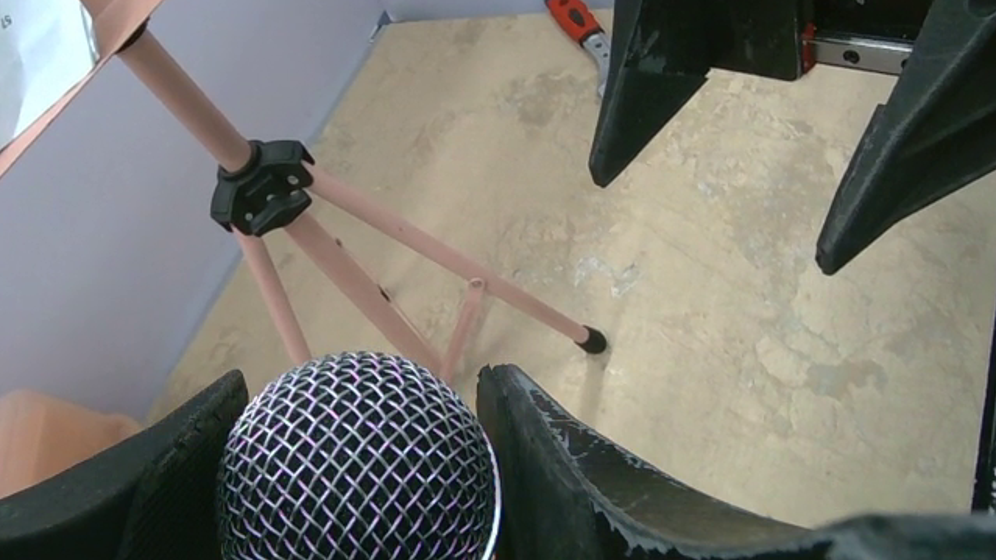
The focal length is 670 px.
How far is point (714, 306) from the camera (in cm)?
52.7
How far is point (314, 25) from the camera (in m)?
0.90
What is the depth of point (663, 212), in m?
0.59
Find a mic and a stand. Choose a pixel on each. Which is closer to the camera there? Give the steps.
Mic: at (359, 470), depth ≈ 9.9 cm
Stand: at (271, 178), depth ≈ 35.9 cm
Comparison: 9.9 < 35.9
Closer: mic
